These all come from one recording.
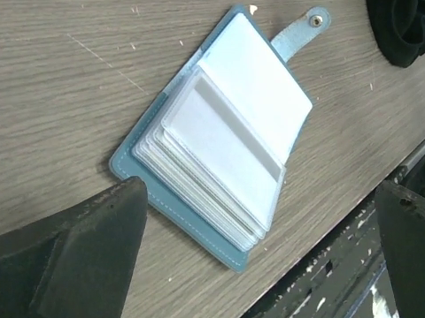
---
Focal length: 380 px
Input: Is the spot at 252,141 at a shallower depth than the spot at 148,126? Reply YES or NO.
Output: NO
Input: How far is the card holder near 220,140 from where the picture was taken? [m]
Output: Approximately 0.224 metres.
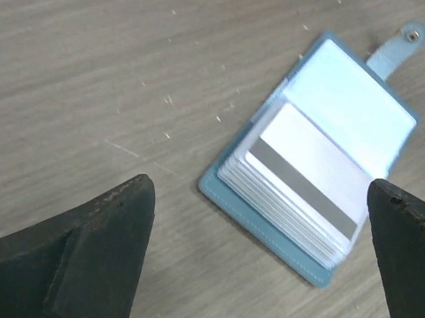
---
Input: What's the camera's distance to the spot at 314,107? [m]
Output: Roughly 0.258 metres.
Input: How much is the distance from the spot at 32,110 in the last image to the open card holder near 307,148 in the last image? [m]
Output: It's about 0.161 metres.
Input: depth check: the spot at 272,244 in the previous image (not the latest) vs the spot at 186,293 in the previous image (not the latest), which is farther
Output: The spot at 272,244 in the previous image (not the latest), I'd say.
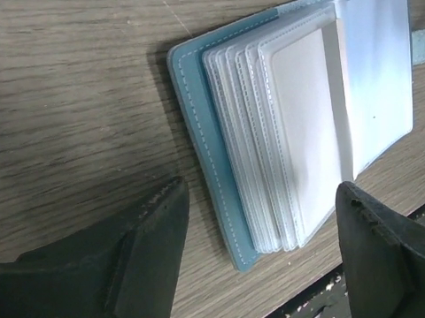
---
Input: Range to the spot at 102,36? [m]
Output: It's roughly 0.124 metres from the lens.
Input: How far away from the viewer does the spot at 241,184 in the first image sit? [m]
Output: Roughly 0.228 metres.
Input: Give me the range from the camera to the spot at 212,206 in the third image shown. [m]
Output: Estimated at 0.167 metres.
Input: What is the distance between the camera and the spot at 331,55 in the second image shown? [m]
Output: 0.269 metres from the camera.
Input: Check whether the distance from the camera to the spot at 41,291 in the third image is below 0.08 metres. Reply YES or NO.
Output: YES
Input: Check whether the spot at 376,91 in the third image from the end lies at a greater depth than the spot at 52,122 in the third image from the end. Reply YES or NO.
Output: YES
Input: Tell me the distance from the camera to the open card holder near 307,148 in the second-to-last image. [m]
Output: I'd estimate 0.240 metres.
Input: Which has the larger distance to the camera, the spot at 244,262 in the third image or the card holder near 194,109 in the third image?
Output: The spot at 244,262 in the third image is further.
